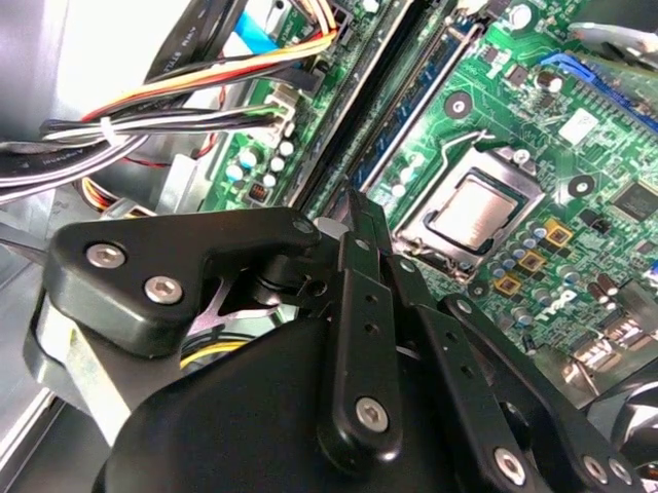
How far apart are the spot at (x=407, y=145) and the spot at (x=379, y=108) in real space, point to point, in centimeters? 2.2 cm
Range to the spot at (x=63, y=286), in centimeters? 7.0 cm
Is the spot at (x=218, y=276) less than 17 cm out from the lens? yep
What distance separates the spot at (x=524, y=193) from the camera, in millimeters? 191 mm
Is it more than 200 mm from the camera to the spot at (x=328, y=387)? nope
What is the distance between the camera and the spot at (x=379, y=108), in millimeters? 176 mm
